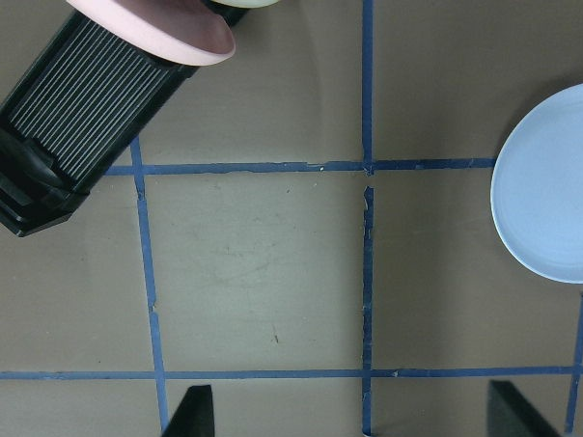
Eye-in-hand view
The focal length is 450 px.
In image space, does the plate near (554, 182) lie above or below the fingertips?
In the photo, the plate near (554, 182) is above the fingertips.
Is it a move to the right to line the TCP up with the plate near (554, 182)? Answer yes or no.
Yes
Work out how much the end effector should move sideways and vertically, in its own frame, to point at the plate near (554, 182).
It's 236 millimetres right and 75 millimetres up.
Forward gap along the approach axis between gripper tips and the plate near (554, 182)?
Still 313 millimetres.
